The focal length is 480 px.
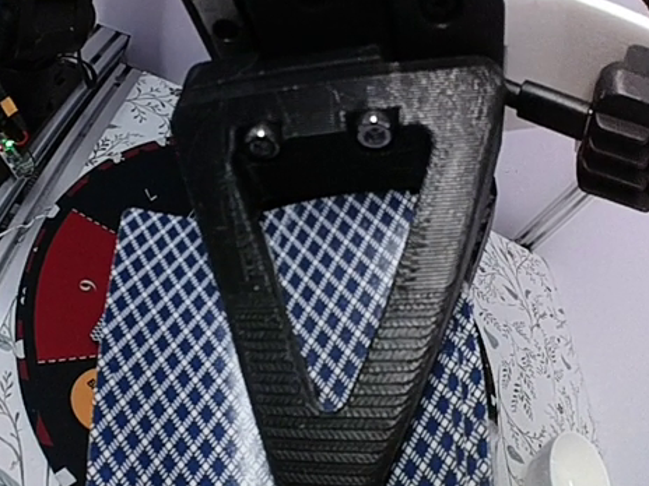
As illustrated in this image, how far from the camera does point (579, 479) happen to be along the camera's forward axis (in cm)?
42.4

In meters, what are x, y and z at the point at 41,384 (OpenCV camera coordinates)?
(-0.187, 0.096, 0.269)

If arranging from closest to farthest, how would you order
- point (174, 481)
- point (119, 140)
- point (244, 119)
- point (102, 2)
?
point (174, 481)
point (244, 119)
point (119, 140)
point (102, 2)

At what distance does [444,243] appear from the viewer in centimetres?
7.2

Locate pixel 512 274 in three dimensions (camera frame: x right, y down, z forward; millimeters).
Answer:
(284, 48, 683)

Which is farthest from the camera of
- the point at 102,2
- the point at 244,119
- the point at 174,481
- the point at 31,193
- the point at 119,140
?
the point at 102,2

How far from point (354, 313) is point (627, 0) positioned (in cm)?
67.7

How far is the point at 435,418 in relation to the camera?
0.216 feet

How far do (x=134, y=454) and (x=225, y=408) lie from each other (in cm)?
1.6

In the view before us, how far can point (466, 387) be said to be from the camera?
6.7 cm

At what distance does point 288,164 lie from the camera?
9.0 cm

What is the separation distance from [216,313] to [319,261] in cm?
1.9

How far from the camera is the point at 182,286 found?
0.082 meters

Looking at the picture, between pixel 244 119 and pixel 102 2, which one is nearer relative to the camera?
pixel 244 119

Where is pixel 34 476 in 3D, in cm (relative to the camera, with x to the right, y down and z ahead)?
(-17.6, 14.8, 23.3)

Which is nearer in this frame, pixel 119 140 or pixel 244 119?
pixel 244 119

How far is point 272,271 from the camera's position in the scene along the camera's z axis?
0.258 ft

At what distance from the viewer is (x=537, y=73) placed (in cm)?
9.6

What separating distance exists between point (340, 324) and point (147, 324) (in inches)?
1.29

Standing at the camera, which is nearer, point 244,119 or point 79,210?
point 244,119

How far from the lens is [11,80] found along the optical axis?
13.12 inches

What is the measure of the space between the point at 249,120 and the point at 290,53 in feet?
0.058

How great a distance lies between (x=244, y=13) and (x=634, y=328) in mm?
687
